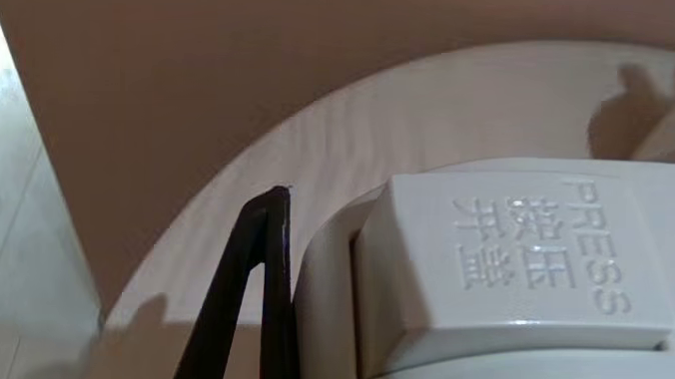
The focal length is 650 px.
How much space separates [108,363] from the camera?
0.28 m

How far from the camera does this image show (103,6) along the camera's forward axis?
0.50 metres

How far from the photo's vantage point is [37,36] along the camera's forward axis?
0.53 metres

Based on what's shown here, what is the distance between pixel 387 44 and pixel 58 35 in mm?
265

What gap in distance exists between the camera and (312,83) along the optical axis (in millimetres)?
537

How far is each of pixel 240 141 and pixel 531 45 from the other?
0.27 m

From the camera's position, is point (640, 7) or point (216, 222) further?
point (640, 7)

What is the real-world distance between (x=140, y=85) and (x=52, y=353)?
0.69 m

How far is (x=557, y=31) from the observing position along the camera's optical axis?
1.559ft

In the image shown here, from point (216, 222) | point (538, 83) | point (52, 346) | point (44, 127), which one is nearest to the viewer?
point (216, 222)

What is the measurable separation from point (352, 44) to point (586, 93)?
0.17m

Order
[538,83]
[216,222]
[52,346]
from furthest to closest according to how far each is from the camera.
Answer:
[52,346], [538,83], [216,222]

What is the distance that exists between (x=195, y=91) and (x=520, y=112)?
0.28 m

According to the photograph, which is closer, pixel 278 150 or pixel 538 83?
pixel 278 150

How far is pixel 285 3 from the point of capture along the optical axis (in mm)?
479

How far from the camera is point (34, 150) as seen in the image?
4.195ft

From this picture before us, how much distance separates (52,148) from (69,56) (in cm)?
13.9

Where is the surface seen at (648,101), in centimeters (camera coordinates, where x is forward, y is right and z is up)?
(44.1, 19.7, 5.5)

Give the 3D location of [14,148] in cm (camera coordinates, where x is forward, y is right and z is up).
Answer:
(126.9, -64.6, 8.3)

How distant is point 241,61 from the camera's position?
20.73 inches

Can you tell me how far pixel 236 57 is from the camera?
0.52 m

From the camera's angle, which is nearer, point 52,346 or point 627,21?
point 627,21

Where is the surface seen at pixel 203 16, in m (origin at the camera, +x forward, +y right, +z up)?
(0.496, -0.101, 0.129)
